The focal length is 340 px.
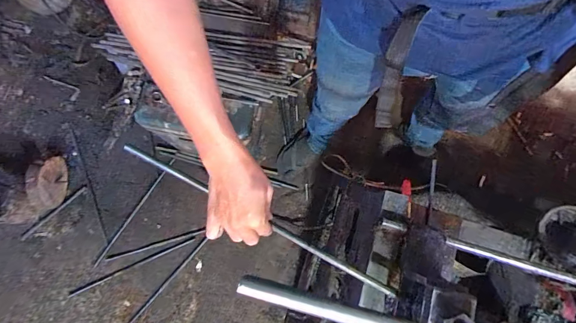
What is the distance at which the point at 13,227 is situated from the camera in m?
1.21

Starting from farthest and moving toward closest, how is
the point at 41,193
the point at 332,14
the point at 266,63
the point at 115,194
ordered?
the point at 115,194, the point at 41,193, the point at 266,63, the point at 332,14

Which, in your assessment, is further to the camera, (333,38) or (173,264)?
(173,264)

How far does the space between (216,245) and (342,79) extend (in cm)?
83.8

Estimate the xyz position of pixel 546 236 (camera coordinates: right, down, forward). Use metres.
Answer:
(0.449, 0.130, 0.590)

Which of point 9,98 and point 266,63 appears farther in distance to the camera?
point 9,98

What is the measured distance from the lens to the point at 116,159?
1284mm

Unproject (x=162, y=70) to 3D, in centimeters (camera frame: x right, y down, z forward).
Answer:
(-12.9, -9.3, 34.8)

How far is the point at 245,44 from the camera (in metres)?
0.92

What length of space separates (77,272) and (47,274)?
0.372 feet

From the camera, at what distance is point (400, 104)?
1.29 metres

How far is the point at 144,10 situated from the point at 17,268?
51.66 inches

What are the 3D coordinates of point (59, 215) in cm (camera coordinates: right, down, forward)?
(-81.5, 19.2, 121.2)

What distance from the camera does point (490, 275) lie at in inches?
42.67

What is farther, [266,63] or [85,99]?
[85,99]

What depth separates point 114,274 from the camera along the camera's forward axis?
118.6cm

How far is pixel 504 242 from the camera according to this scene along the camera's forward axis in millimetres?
627

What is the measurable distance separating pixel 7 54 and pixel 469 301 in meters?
1.63

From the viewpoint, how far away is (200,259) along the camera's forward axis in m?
1.20

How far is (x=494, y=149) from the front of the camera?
4.206 ft

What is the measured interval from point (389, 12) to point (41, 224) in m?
1.36

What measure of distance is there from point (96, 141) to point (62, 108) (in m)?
0.18

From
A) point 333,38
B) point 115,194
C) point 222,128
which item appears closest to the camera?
point 222,128
